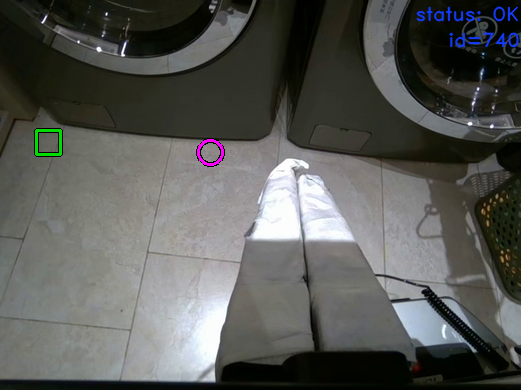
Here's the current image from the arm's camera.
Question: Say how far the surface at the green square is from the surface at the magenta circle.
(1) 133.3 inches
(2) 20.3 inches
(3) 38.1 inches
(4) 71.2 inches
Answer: (2)

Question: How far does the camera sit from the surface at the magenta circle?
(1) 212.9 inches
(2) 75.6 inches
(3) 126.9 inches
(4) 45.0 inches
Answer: (4)

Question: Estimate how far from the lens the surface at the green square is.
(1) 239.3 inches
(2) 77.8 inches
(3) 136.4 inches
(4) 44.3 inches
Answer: (4)

